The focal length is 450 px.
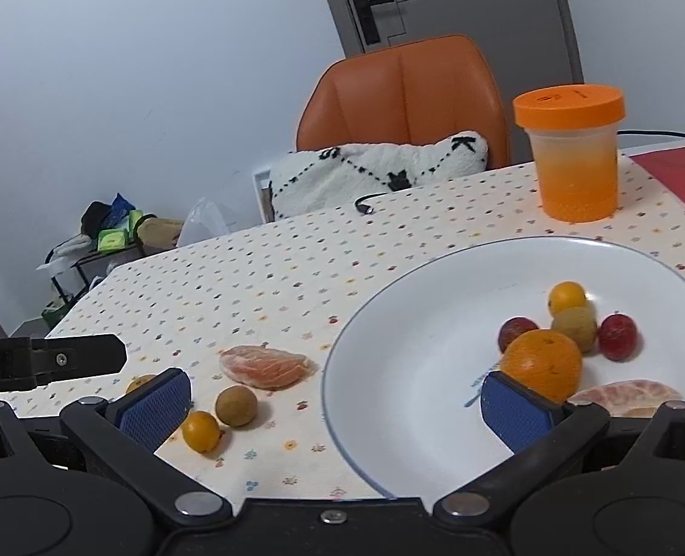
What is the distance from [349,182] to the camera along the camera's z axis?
0.88 m

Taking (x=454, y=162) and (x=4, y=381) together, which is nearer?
(x=4, y=381)

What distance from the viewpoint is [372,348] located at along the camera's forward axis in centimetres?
26.2

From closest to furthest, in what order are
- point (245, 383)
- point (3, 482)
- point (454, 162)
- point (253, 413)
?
1. point (3, 482)
2. point (253, 413)
3. point (245, 383)
4. point (454, 162)

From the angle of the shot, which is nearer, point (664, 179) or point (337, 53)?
point (664, 179)

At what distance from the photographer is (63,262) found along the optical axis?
1872 millimetres

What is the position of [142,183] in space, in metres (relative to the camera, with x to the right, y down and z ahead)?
(-0.895, -0.420, 1.875)

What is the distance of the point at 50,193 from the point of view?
1928mm

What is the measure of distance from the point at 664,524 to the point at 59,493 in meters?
0.09

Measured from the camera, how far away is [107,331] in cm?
44.7

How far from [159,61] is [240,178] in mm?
613

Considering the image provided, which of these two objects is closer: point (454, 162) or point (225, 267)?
point (225, 267)

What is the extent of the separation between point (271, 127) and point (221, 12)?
0.52 m

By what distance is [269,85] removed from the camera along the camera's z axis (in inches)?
64.46

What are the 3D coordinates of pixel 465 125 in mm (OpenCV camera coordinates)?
(240, -294, 827)

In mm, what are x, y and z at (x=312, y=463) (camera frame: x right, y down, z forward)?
(-16, 101, 232)

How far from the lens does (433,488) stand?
7.05 inches

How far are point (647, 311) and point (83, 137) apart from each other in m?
2.17

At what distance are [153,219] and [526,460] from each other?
1.94 m

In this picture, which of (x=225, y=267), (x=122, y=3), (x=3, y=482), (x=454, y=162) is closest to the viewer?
(x=3, y=482)

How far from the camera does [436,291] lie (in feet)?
0.95

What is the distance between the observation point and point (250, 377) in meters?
0.29

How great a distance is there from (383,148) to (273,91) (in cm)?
96.5
